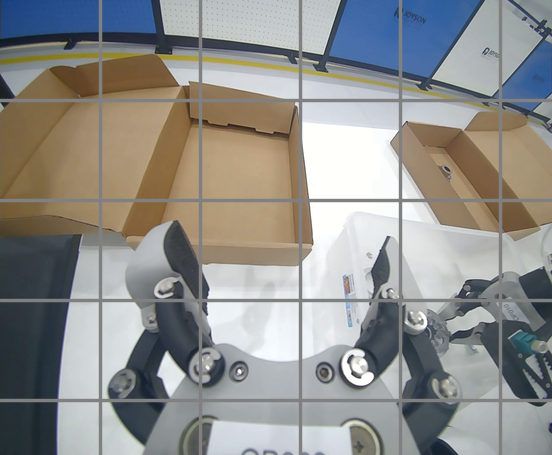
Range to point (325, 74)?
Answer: 68 in
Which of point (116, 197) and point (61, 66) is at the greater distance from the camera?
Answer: point (61, 66)
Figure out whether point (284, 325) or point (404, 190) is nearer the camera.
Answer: point (284, 325)
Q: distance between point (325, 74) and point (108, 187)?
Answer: 82 in
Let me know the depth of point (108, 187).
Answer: 10 in
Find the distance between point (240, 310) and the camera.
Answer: 11 in
